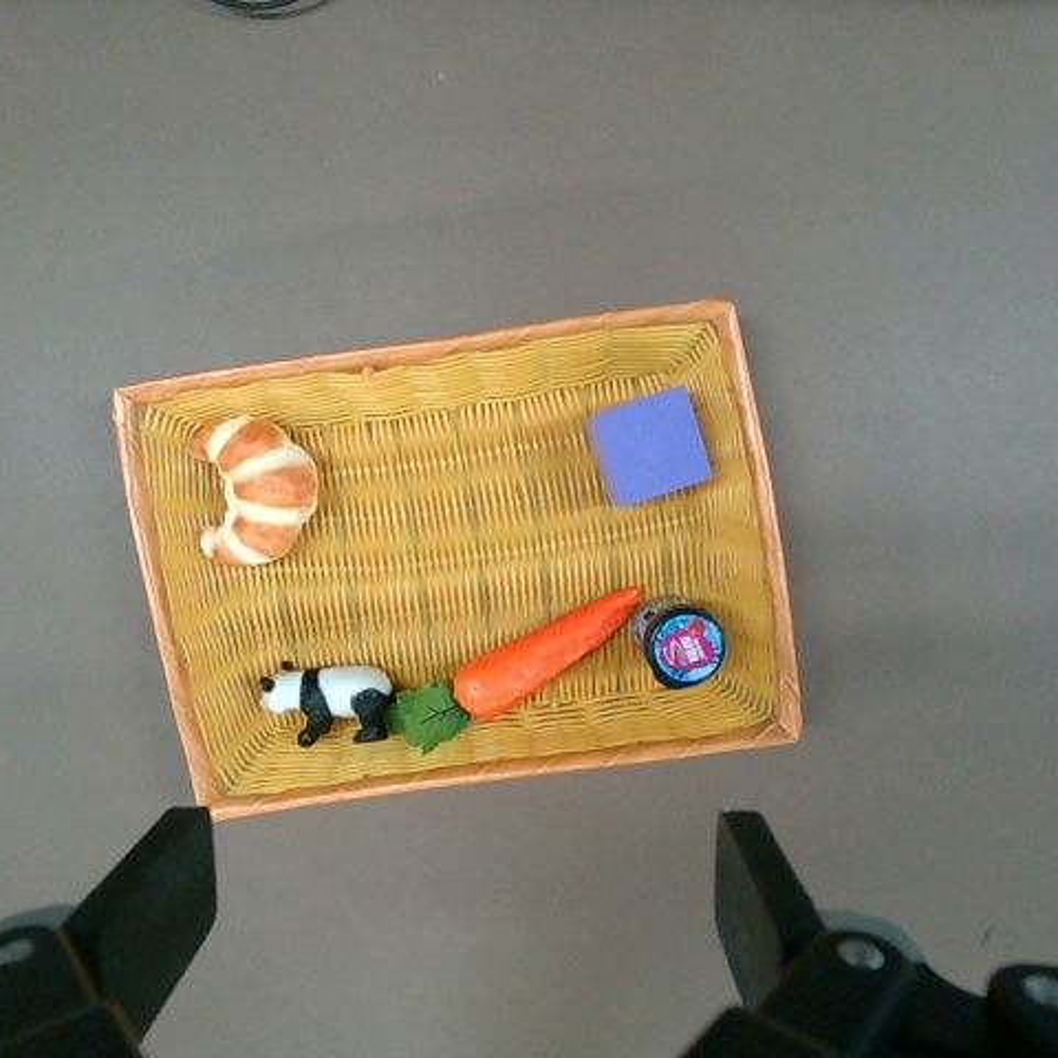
**Question:** Estimate the actual length of the basket at (463,527). No need to be exact. Spell it out.
**Answer:** Forty centimetres.

**Question:** Give me the width of the basket at (463,527), please. No need to be exact. Spell it out.
**Answer:** Twenty-eight centimetres.

**Question:** Guess how far the basket at (463,527) is from the lens. No need to be exact. Spell it out.
**Answer:** Sixty centimetres.

